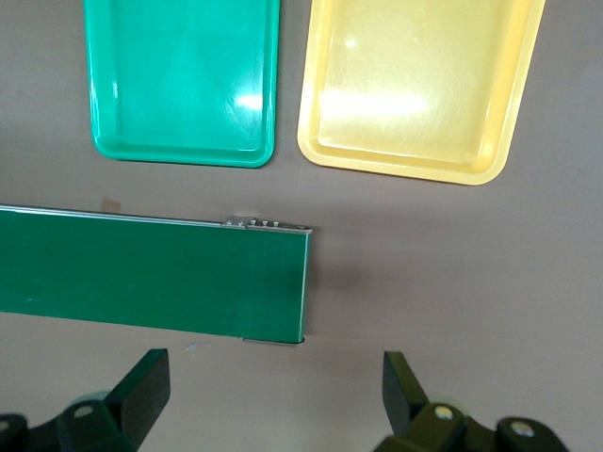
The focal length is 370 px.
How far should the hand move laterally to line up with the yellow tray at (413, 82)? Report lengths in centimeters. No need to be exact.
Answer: right by 15
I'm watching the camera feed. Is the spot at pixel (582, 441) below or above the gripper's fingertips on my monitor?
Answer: below
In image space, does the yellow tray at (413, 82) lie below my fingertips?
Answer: no
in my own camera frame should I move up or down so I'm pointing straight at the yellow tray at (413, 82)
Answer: up
